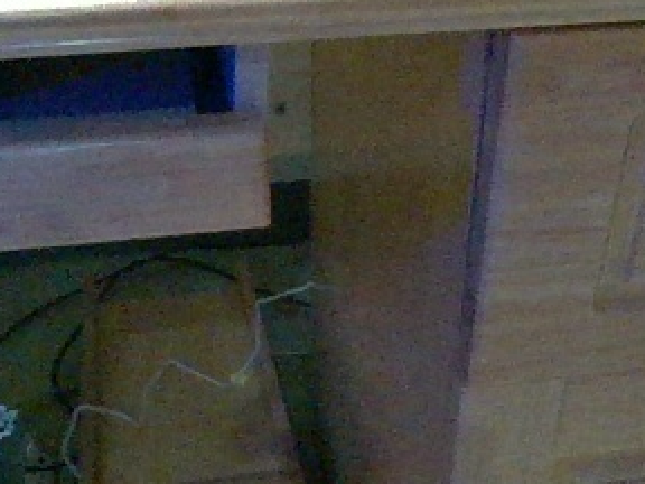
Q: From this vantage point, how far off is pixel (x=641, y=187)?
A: Estimated at 40.6 centimeters.
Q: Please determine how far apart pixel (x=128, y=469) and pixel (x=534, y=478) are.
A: 62.9 centimeters
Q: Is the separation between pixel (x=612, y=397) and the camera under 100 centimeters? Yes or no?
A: yes
